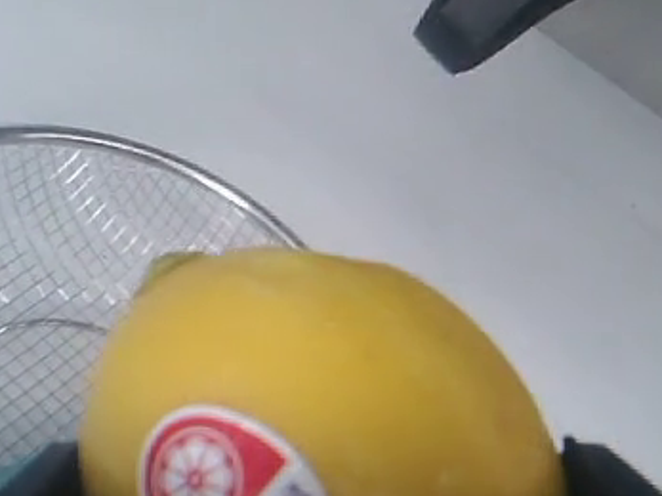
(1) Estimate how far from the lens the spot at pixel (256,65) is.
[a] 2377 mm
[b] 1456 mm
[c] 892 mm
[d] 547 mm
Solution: [d]
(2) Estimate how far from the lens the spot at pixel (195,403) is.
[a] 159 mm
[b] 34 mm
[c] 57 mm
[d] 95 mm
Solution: [d]
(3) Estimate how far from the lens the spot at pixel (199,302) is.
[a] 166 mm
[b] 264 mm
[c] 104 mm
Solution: [c]
